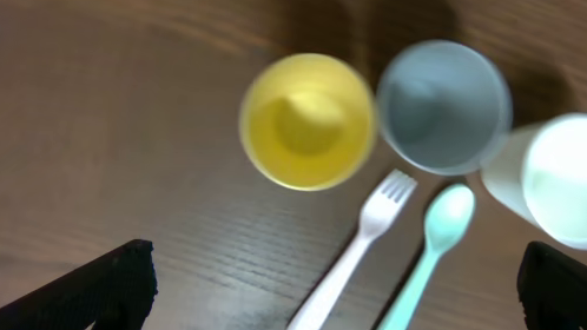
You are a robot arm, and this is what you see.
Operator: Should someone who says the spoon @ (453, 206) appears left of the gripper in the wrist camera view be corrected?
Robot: yes
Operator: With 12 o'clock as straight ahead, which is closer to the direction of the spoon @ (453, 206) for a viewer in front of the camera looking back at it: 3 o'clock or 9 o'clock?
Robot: 9 o'clock
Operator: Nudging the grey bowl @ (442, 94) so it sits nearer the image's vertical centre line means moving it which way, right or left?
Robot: left
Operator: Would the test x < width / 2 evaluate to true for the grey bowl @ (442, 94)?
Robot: no
